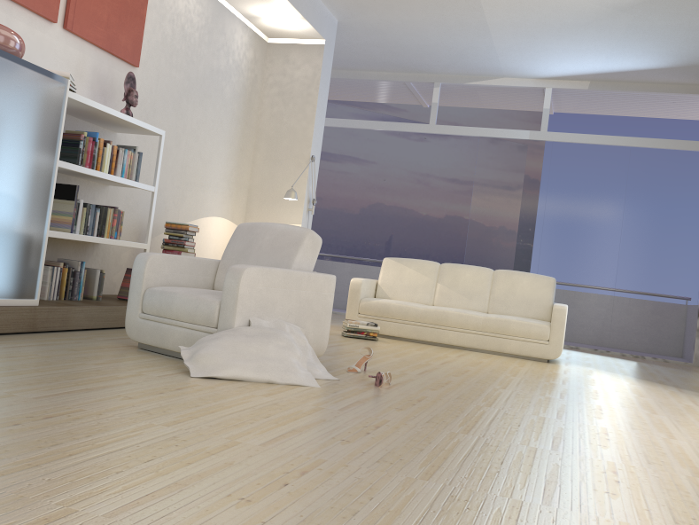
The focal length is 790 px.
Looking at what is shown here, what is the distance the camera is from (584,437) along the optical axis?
360 centimetres

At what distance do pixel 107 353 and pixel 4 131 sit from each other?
1.35 m

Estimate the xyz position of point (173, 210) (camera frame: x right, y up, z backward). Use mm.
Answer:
(-1699, 499, -7501)

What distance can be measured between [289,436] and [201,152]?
18.3 ft

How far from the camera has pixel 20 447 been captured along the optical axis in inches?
85.3

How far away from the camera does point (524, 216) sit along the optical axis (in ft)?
35.5

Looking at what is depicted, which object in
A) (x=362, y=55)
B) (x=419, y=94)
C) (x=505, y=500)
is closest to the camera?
(x=505, y=500)

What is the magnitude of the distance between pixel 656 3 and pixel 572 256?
150 inches

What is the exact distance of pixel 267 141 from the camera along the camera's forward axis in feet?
29.9

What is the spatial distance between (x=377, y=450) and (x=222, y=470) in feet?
2.29

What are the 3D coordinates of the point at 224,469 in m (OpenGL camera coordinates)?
(-0.35, -0.59, -2.23)

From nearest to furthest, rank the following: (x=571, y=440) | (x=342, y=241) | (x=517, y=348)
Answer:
(x=571, y=440) < (x=517, y=348) < (x=342, y=241)

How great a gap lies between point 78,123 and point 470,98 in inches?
292

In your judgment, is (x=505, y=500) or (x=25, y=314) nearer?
(x=505, y=500)

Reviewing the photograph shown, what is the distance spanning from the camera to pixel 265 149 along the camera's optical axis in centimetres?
910

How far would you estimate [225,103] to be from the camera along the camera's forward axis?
830cm

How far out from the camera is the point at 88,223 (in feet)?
18.3

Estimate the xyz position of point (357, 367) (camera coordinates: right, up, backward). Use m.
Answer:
(0.05, -0.65, -4.88)

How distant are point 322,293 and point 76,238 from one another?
186 cm

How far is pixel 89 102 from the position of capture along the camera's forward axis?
5.30m

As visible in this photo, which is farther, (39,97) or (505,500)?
(39,97)

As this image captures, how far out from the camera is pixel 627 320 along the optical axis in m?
10.4

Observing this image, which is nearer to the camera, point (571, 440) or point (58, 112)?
point (571, 440)
